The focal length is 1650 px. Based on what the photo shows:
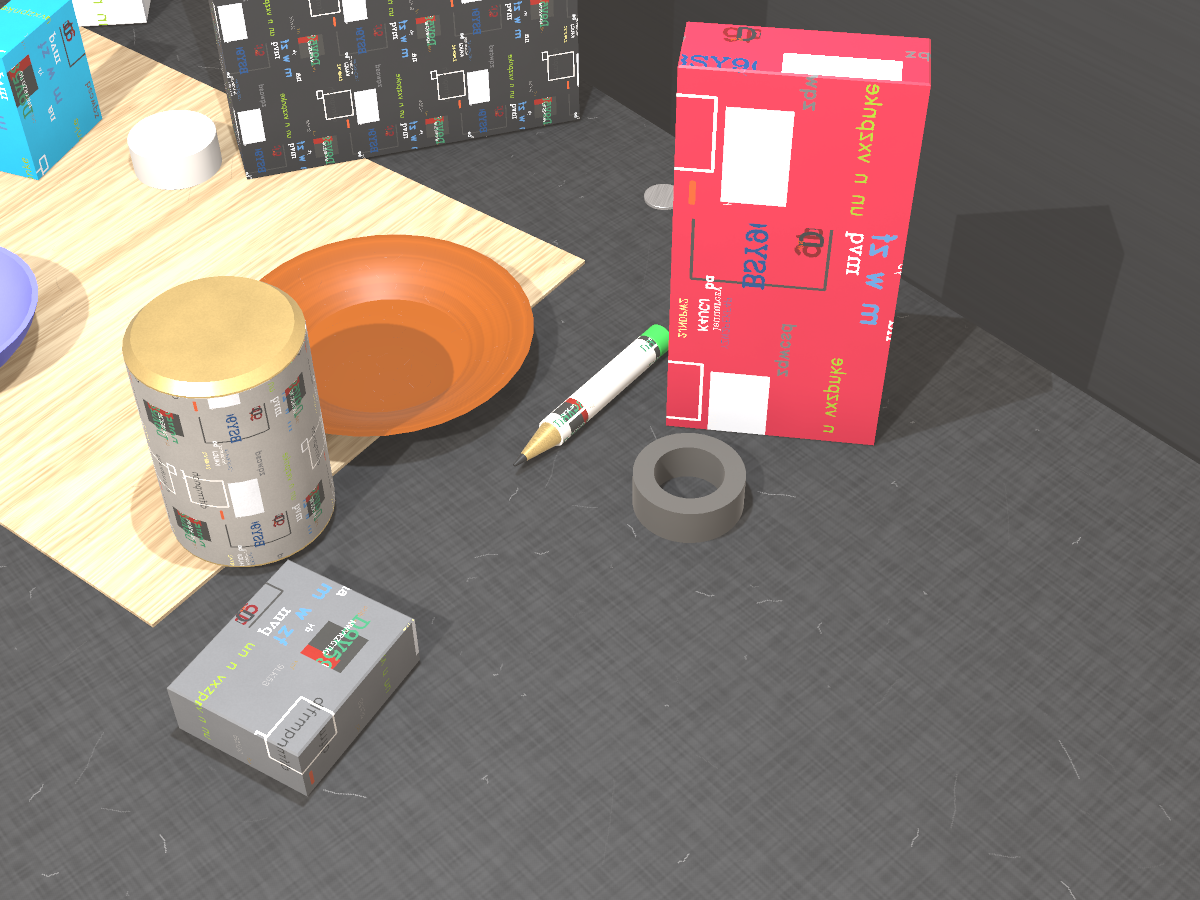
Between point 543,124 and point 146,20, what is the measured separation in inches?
11.03

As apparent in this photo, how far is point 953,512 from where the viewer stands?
2.454 ft

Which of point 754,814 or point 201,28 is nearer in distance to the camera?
point 754,814

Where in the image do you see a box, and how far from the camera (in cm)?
(295, 676), 64.9 cm

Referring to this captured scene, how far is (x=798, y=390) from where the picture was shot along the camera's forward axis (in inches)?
29.91

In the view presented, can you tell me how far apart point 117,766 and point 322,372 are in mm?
231

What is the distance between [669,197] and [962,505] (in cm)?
26.4

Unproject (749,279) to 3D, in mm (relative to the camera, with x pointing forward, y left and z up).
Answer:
(718, -65, 74)

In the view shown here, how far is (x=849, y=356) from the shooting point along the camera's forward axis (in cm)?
74.1

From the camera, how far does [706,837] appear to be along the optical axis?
630mm

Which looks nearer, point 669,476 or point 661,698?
point 661,698

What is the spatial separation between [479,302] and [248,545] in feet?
0.630

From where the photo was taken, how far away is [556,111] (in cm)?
95.8

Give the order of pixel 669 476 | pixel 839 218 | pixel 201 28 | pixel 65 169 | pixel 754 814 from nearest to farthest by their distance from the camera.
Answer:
pixel 754 814 < pixel 839 218 < pixel 669 476 < pixel 65 169 < pixel 201 28

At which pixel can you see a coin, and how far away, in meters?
(660, 196), 0.914 meters

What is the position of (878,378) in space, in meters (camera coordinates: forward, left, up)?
(0.748, -0.126, 0.032)

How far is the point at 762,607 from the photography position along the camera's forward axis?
0.709 m

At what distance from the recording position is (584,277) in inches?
34.17

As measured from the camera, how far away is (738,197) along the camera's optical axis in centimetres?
68.8
